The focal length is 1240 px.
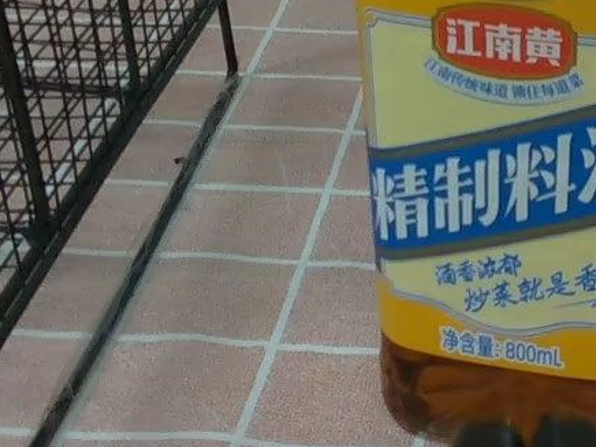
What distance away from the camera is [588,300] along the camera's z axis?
292mm

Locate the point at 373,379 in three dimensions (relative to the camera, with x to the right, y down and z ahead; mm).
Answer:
(22, 46, 368)

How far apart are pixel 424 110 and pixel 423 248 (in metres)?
0.040

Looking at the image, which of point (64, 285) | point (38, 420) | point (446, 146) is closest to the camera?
point (446, 146)

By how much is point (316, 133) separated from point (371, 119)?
0.640 feet

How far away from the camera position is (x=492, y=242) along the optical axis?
0.292 meters

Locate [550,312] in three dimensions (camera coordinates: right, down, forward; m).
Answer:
(0.061, 0.022, 0.298)

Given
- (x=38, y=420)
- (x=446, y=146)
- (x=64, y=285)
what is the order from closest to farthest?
(x=446, y=146), (x=38, y=420), (x=64, y=285)

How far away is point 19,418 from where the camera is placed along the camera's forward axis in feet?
1.217

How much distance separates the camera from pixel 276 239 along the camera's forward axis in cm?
42.9

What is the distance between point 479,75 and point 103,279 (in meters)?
0.192

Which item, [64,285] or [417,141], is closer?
[417,141]

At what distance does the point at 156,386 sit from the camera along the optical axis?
376 mm

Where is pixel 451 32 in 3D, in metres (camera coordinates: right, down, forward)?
(0.032, -0.041, 0.262)

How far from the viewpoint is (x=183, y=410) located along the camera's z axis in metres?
0.367

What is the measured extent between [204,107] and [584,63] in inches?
10.52

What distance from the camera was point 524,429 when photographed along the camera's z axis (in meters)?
0.325

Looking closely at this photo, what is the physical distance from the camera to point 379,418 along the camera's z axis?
355 millimetres

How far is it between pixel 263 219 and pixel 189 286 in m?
0.040

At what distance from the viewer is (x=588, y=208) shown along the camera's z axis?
0.276 metres

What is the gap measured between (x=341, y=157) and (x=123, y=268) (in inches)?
3.67

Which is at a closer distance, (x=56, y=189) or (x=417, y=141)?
(x=417, y=141)
